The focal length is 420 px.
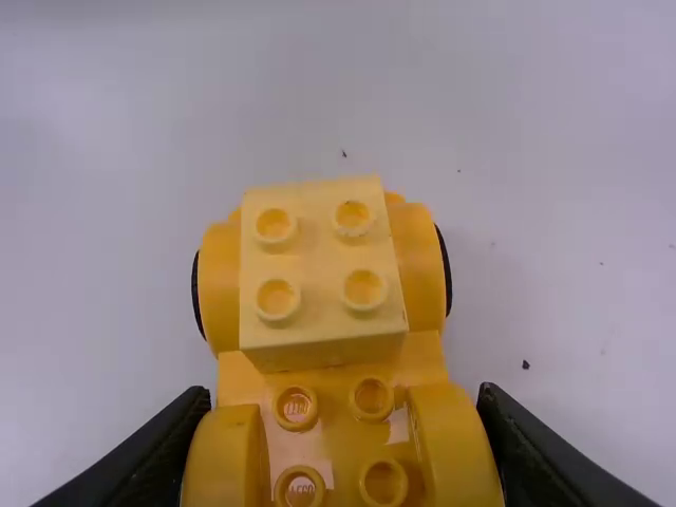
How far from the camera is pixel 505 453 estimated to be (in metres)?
0.075

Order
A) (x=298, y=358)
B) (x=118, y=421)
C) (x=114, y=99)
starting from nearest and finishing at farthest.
1. (x=298, y=358)
2. (x=118, y=421)
3. (x=114, y=99)

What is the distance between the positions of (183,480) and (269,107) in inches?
5.31

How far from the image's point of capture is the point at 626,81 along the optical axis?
16.2 centimetres

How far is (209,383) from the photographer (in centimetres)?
11.2

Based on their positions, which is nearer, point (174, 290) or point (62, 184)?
point (174, 290)

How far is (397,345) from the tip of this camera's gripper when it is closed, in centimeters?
2.6

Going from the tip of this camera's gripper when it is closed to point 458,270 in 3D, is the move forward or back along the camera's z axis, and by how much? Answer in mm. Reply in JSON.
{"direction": "forward", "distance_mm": 30}

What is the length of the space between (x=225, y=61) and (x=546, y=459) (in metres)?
0.184

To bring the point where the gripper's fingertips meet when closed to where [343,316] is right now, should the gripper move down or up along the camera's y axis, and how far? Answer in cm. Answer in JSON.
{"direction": "up", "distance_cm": 2.4}

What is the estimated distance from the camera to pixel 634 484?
9.6 centimetres

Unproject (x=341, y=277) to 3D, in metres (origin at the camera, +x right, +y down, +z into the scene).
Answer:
(0.000, 0.004, 0.077)

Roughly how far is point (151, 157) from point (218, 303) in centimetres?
9.2

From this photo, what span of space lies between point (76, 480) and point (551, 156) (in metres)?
0.157

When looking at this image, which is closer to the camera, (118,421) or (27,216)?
(118,421)

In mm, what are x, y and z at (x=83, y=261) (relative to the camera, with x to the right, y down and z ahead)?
(-82, 1, 133)

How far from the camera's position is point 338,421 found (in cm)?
8.2

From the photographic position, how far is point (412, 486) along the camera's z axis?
0.076 meters

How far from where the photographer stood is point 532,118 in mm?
155

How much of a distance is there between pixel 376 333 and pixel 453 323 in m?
0.051

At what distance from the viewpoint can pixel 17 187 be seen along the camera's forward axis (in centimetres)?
14.9

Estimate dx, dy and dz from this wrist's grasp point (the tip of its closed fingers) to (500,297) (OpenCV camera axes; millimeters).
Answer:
(46, -23, 25)

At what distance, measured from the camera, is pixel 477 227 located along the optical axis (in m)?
0.132

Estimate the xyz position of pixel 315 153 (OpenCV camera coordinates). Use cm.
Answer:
(-0.9, -3.8, 15.1)

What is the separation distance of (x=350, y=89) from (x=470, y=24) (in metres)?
0.068

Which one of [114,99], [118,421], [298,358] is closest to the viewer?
[298,358]

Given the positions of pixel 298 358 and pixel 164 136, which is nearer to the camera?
pixel 298 358
